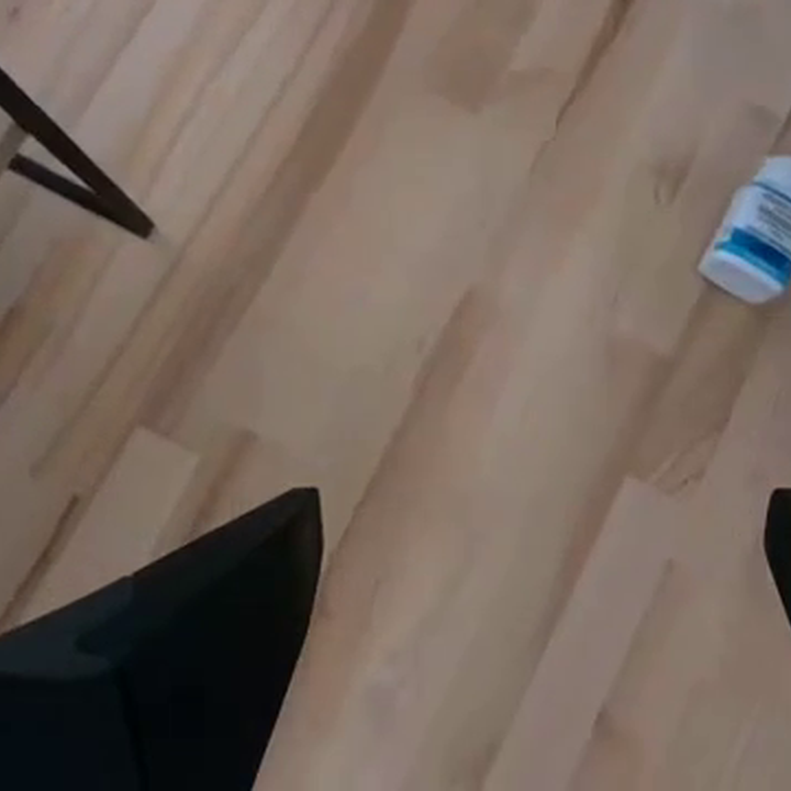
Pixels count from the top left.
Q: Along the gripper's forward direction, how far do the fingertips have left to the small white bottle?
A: 12.9 in
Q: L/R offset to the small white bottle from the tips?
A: right by 5.7 in
